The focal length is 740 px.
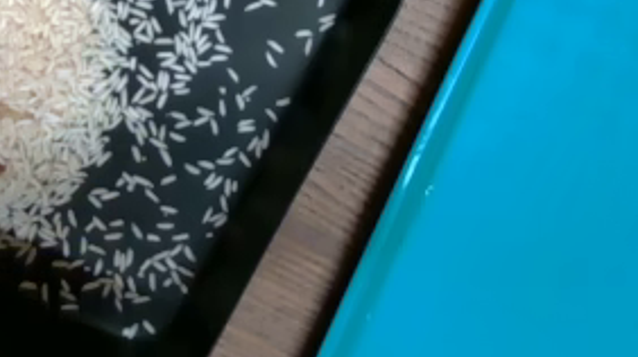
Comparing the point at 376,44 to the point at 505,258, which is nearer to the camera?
the point at 376,44

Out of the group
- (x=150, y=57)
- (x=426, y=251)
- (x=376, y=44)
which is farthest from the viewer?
(x=426, y=251)

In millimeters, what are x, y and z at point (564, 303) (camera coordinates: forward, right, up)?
(307, 100, -51)

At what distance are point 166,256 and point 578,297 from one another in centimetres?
16.7

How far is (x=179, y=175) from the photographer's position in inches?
10.62

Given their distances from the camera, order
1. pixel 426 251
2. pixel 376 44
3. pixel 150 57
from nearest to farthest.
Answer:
pixel 376 44, pixel 150 57, pixel 426 251

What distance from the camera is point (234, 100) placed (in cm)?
26.7

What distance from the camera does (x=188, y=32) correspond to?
260mm

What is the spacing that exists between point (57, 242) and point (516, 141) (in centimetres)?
17.8

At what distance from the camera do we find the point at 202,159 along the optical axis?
0.886 feet

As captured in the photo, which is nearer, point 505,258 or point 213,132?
point 213,132

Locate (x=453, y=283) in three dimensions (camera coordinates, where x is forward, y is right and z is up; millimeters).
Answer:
(297, 53, -41)

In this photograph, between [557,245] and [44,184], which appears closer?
[44,184]

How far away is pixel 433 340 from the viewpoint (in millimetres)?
301

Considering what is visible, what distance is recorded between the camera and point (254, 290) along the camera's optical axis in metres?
0.287

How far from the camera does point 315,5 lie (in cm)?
26.5

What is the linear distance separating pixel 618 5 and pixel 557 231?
0.092 metres

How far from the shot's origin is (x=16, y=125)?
25.5cm

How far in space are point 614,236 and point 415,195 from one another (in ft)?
0.286

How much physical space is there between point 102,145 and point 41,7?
0.053 m

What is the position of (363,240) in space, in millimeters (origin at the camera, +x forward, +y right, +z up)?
(290, 17, -24)

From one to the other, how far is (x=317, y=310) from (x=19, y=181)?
0.122m

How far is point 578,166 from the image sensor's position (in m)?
0.295
